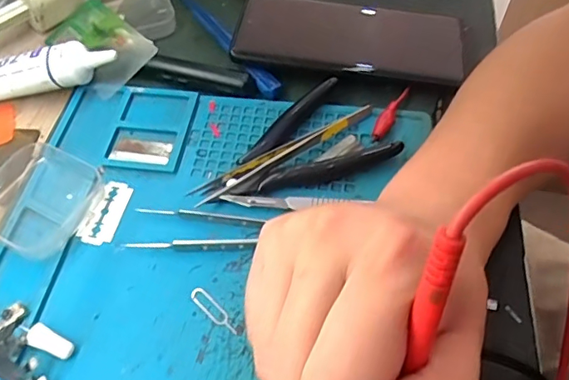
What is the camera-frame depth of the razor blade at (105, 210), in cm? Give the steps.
Edges: (120, 182), (90, 245)
Physical size across the view ≈ 4.2 cm
Apparent size = √((120 - 90)² + (245 - 182)²) = 70 px
Focal length ≈ 500 px
Distance = focal length × physical size / apparent size = 500 × 4.2 / 70 = 30.0 cm
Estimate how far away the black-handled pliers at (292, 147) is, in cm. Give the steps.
Edges: (211, 201), (360, 107)
Physical size across the view ≈ 11.0 cm
Apparent size = √((360 - 211)² + (201 - 107)²) = 176 px
Distance = focal length × physical size / apparent size = 500 × 11.0 / 176 = 31.2 cm
